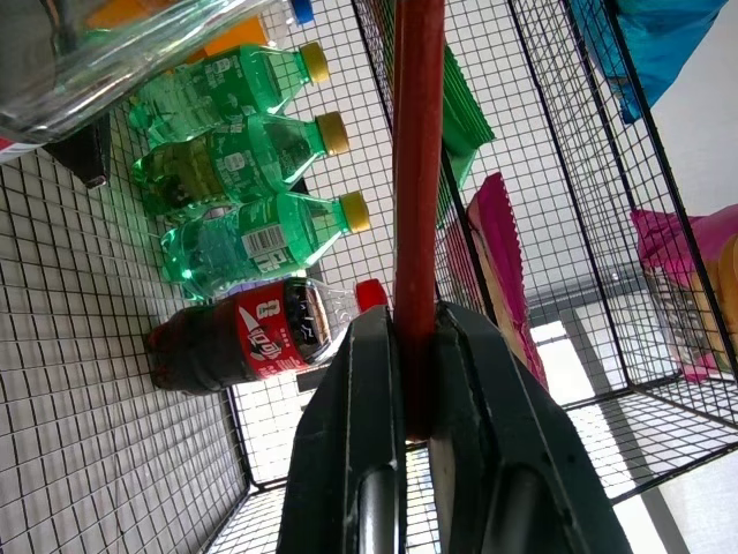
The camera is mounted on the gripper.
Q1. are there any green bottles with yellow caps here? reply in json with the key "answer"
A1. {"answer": "yes"}

Q2. The red handle at (418, 173) is less than 0.2 metres from camera, true? (Y/N)
A2. Y

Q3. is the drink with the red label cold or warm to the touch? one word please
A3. unknown

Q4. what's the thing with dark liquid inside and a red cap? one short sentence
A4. it's a bottle of cola.

Q5. For this image, determine the depth of the spot at (174, 502).
A5. 0.273 metres

Q6. Give the depth of the spot at (29, 484) relative to the camera.
A6. 0.182 metres

